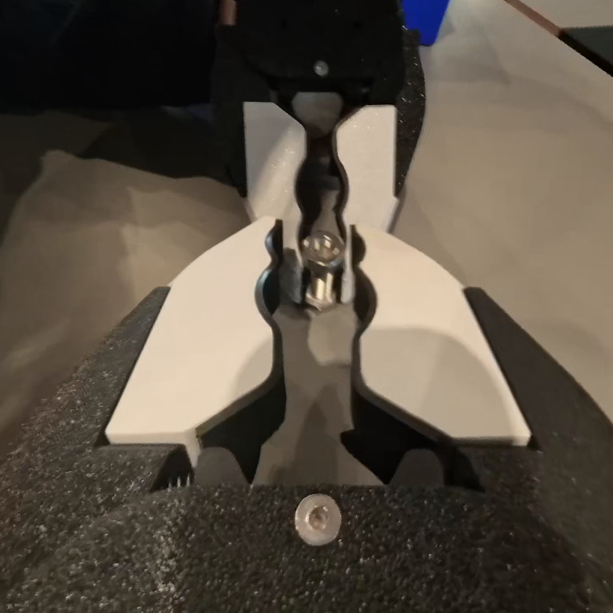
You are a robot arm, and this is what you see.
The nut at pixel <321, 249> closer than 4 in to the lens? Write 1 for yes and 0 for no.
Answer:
0
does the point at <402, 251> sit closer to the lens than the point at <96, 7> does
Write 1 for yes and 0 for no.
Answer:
1
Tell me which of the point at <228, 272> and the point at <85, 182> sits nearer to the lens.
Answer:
From the camera's viewpoint, the closer of the point at <228, 272> and the point at <85, 182> is the point at <228, 272>.
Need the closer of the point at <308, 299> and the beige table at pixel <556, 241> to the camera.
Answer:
From the camera's viewpoint, the closer of the point at <308, 299> and the beige table at pixel <556, 241> is the point at <308, 299>.
